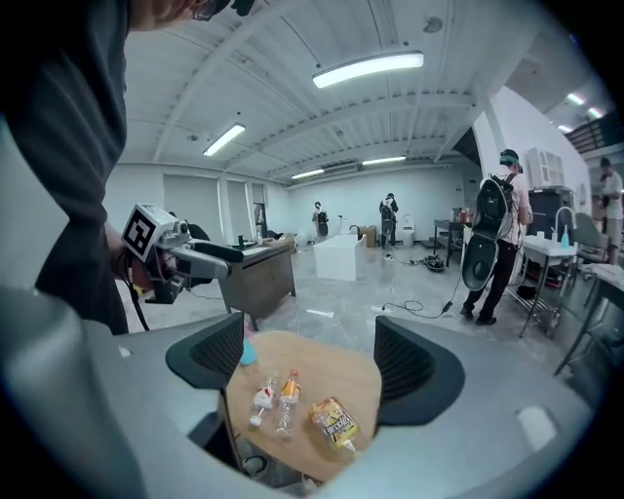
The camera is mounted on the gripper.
Estimate the distance between the camera and the spot at [369, 158]. Use metres.
Answer:
3.74 m
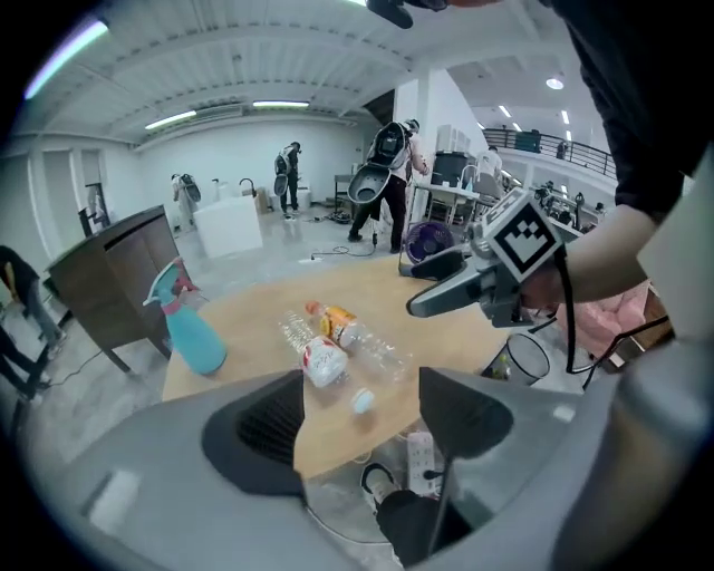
Estimate the distance between the camera and the spot at [502, 373]. Use metres.
Answer:
0.53 m
